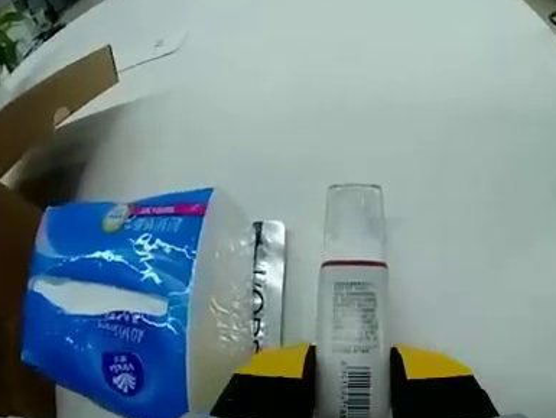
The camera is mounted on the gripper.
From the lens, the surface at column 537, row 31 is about 8 inches away.
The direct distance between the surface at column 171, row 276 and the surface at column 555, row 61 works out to 14 inches.
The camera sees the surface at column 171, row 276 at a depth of 4 inches.
